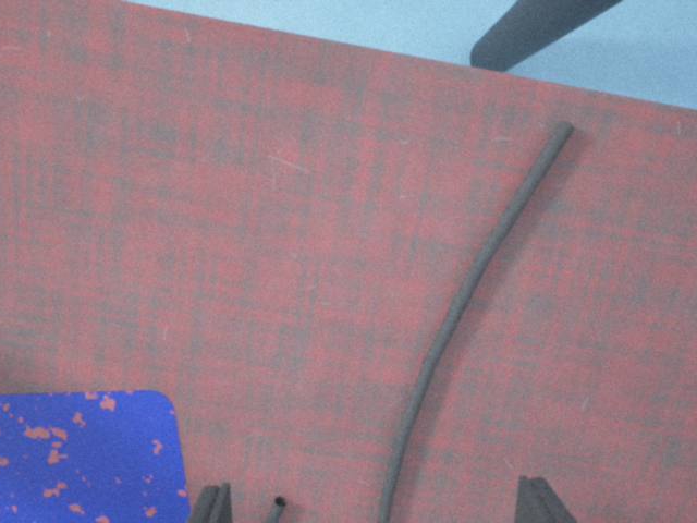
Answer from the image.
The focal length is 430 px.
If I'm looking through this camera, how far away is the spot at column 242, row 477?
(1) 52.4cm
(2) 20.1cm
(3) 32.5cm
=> 2
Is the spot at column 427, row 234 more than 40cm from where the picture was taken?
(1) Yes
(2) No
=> 2
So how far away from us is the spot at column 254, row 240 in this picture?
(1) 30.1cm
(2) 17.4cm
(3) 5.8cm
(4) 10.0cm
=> 2
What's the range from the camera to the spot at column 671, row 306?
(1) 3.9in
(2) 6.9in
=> 2
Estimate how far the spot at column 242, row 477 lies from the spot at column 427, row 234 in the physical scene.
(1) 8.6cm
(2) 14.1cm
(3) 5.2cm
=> 2
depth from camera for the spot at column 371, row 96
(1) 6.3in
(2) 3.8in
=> 1
